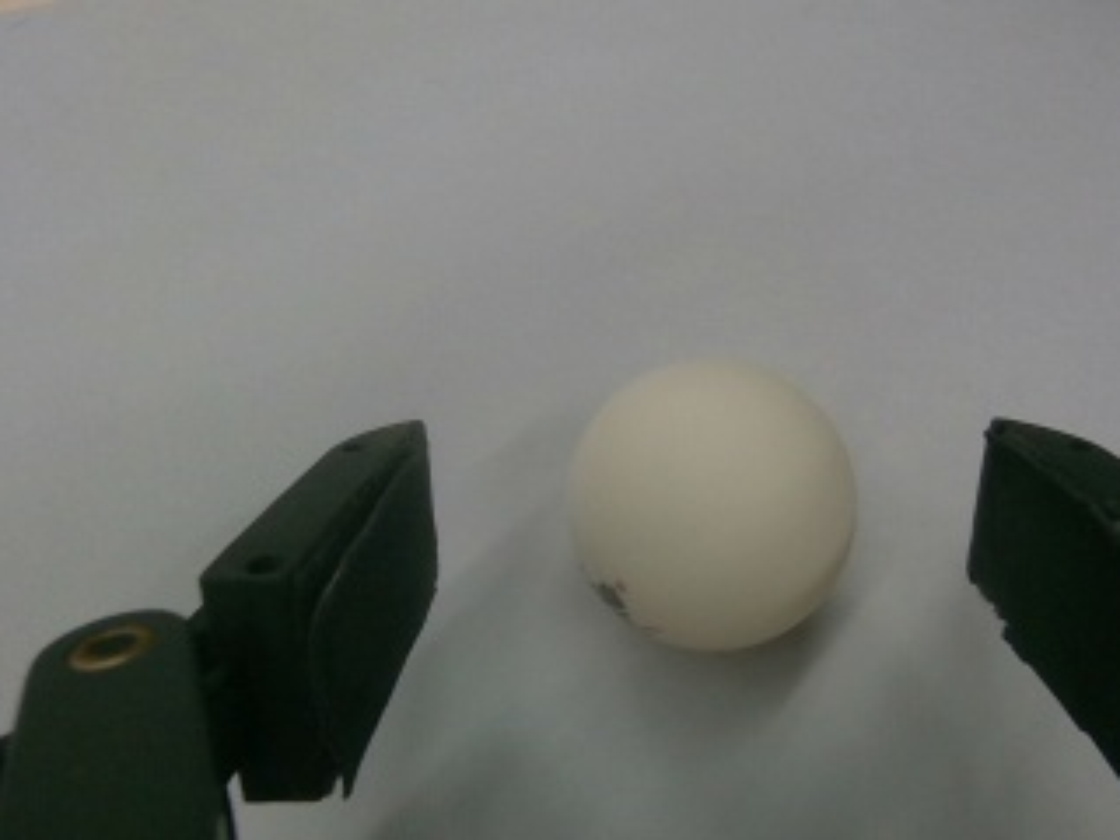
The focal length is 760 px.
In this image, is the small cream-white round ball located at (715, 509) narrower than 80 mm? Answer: Yes
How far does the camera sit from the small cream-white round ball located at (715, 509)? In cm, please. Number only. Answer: 9.0
